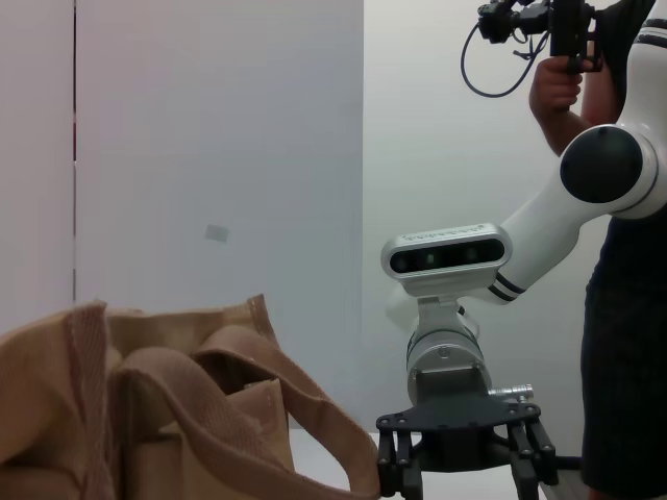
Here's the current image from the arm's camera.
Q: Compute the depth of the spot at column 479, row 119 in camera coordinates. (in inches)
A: 65.5 in.
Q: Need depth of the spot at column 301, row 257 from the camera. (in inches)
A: 32.8 in.
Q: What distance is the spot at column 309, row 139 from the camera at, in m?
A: 0.833 m.
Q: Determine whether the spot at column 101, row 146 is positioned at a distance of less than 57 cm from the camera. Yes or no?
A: No.
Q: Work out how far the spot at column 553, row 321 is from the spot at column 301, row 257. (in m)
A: 1.177 m.
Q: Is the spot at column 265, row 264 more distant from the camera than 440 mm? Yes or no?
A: Yes.
